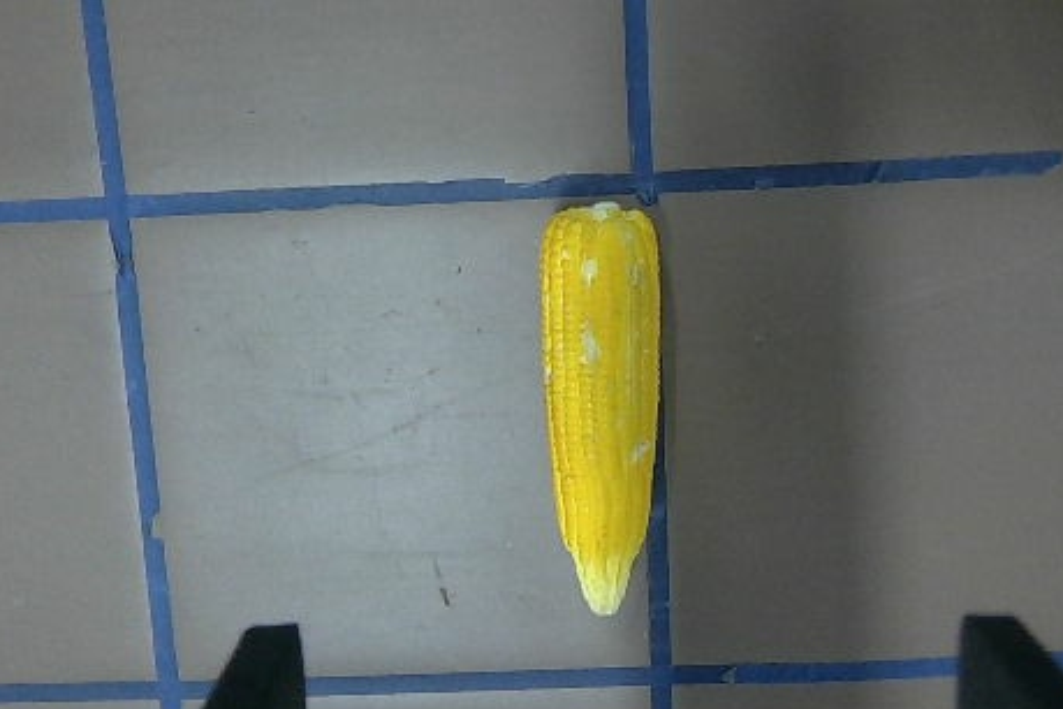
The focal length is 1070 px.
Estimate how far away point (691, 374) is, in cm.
49.1
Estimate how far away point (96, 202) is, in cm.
48.4
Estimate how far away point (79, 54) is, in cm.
47.3
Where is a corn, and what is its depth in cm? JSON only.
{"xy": [603, 274], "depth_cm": 43.1}
